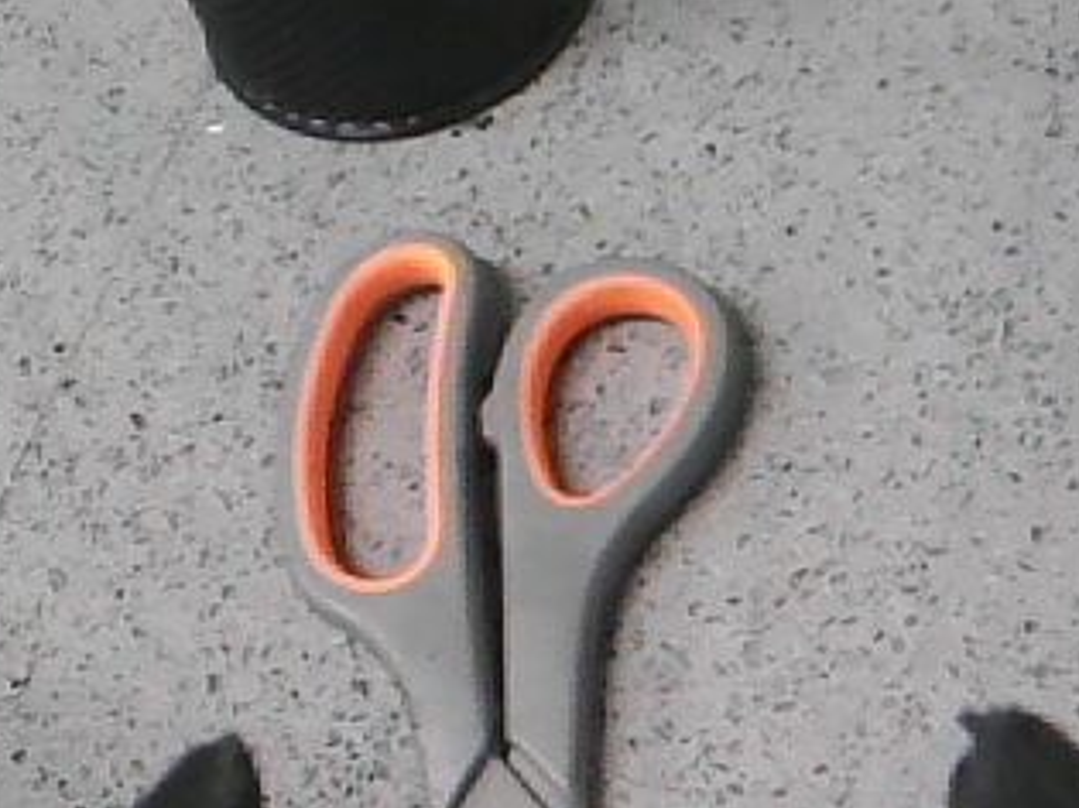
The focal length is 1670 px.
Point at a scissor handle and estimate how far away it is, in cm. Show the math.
Location: (573, 549)
Endpoints: (503, 684), (668, 267)
Apparent span = sqrt((668 - 503)**2 + (684 - 267)**2) = 448 px
True span ~ 7.5 cm
Depth = focal length * true span / apparent span = 1670 * 7.5 / 448 = 28.0 cm
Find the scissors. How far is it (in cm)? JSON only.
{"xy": [488, 628], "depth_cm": 25.5}
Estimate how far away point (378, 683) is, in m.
0.262
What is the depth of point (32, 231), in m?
0.324
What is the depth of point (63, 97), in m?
0.343
